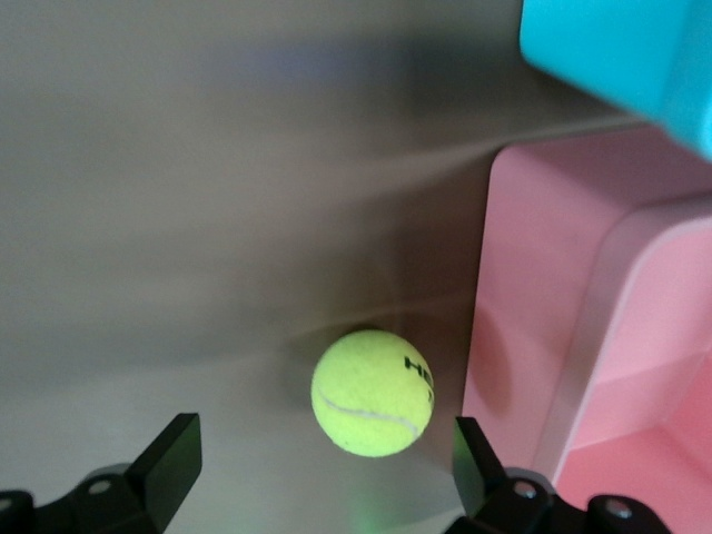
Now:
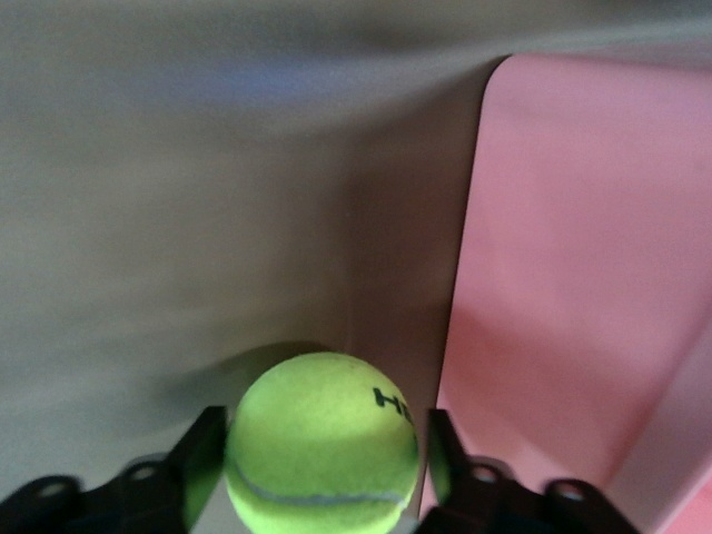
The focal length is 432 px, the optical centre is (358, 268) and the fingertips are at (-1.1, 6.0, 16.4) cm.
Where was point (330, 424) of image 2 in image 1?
[373, 372]
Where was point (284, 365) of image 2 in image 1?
[352, 335]
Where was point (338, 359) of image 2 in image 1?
[387, 336]
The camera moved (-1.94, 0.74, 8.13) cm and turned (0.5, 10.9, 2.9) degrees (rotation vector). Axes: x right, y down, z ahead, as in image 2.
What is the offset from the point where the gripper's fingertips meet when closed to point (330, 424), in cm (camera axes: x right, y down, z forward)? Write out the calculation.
In image 1: (373, 372)
Lens distortion: small
Corrected for the turn = (373, 372) rotated by (-0.5, -10.9, -2.9) degrees = (296, 378)
Shift in y = 378 - 424 = -46 px
Pixels from centre = 378 - 268 = 110 px
Depth = (focal length * move down - pixels from centre * move ahead) / shift = (432 * 0.74 - 110 * 8.13) / (-46) = (319.68 - 894.3) / (-46) = -574.62 / (-46) = 12.5 cm
Right of the camera = (x - centre x) * depth / focal length = (330 - 358) * 12.5 / 432 = -0.8 cm
Down from the camera = (y - centre y) * depth / focal length = (424 - 268) * 12.5 / 432 = 4.5 cm
Offset = (right, down, depth) - fingertips = (-0.8, 4.5, 12.5) - (-1.1, 6.0, 16.4) = (0.3, -1.5, -3.9) cm
Would closing now pinch that exact spot? no
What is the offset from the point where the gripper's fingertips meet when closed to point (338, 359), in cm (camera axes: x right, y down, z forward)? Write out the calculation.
In image 1: (387, 336)
Lens distortion: small
Corrected for the turn = (387, 336) rotated by (-0.5, -10.9, -2.9) degrees = (308, 341)
Shift in x = 308 - 338 = -30 px
Pixels from centre = 308 - 358 = -50 px
Depth = (focal length * move right - pixels from centre * move ahead) / shift = (432 * (-1.94) - (-50) * 8.13) / (-30) = (-838.08 - (-406.5)) / (-30) = -431.58 / (-30) = 14.4 cm
Right of the camera = (x - centre x) * depth / focal length = (338 - 358) * 14.4 / 432 = -0.7 cm
Down from the camera = (y - centre y) * depth / focal length = (359 - 268) * 14.4 / 432 = 3.0 cm
Offset = (right, down, depth) - fingertips = (-0.7, 3.0, 14.4) - (-1.1, 6.0, 16.4) = (0.4, -3.0, -2.0) cm
Would closing now pinch that exact spot? no
